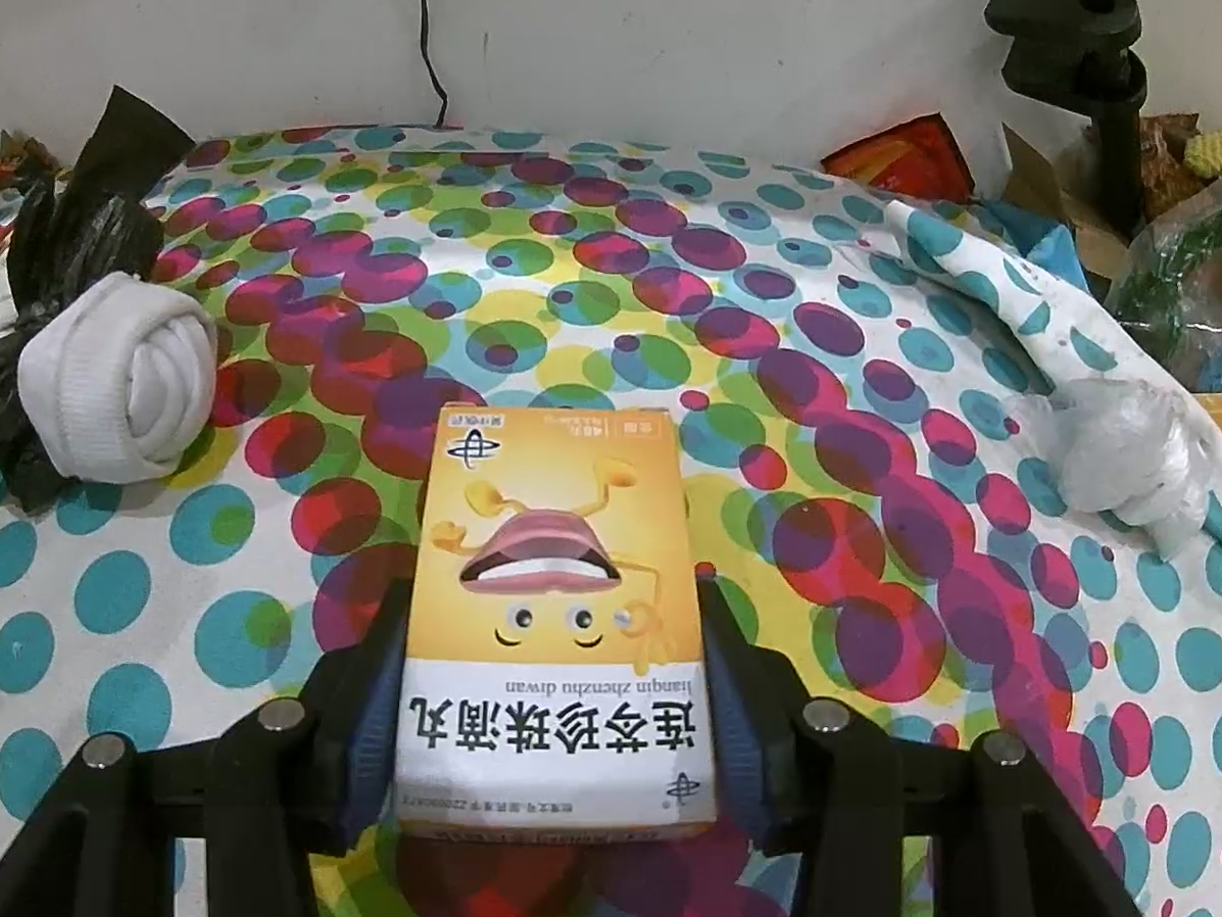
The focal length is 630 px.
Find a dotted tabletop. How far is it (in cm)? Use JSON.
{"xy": [53, 640], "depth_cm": 11.6}
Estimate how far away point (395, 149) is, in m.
0.282
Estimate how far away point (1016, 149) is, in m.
0.255
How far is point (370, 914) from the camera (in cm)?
8.8
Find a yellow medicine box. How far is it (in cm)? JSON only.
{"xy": [558, 620], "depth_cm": 10.2}
